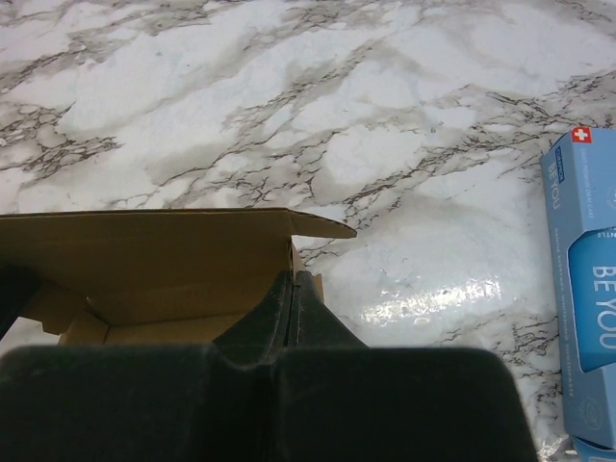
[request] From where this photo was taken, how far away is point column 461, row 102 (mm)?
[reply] Approx. 254 millimetres
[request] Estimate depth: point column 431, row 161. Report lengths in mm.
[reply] Approx. 241 millimetres
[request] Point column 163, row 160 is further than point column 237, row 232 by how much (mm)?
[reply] Approx. 119 millimetres
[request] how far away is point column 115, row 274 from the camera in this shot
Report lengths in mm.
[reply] Approx. 168 millimetres
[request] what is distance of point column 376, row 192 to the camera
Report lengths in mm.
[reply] Approx. 236 millimetres
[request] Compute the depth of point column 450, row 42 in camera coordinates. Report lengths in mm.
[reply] Approx. 271 millimetres
